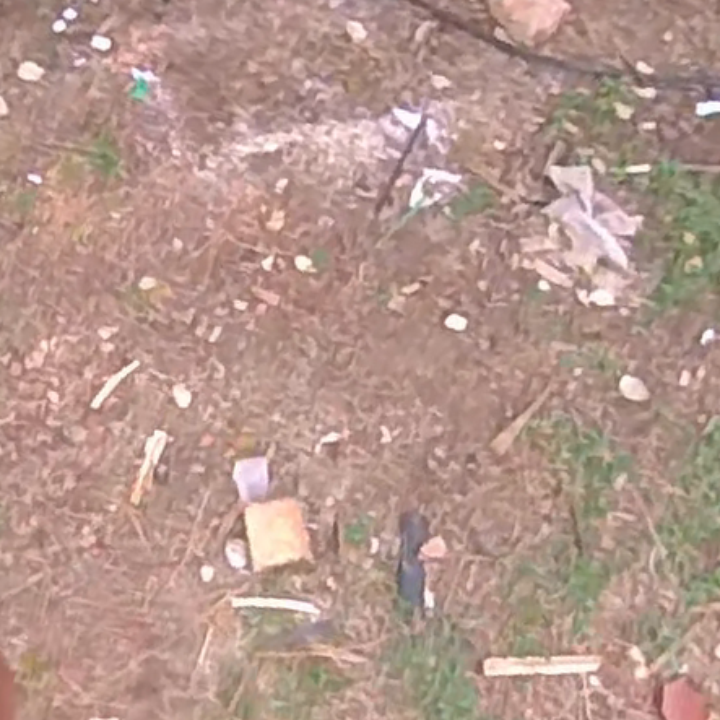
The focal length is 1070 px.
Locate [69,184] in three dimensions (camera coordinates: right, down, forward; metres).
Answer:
(-0.417, -0.251, 1.519)

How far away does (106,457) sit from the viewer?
1398mm

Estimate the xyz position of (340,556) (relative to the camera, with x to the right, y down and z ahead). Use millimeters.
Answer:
(-25, 250, 1352)

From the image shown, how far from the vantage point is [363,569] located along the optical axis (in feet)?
4.416

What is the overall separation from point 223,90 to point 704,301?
75.8cm

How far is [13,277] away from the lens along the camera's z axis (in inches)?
58.24

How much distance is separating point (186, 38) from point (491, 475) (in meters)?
0.795

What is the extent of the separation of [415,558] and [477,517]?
97 mm

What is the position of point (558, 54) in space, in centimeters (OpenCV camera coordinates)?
(30.6, -47.1, 165.8)

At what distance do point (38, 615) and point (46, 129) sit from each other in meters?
0.696

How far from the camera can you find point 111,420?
141.4 cm

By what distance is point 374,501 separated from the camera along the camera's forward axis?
4.522 feet

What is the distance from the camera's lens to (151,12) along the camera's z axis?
5.309ft

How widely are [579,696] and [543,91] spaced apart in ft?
2.904

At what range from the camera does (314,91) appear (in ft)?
5.191

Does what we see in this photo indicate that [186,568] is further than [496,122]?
No

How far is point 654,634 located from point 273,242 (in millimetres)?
726

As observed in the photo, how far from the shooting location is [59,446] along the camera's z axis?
4.599 ft

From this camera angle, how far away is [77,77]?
5.166ft

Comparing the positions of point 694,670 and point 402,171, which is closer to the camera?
point 694,670

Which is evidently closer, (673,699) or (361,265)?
(673,699)
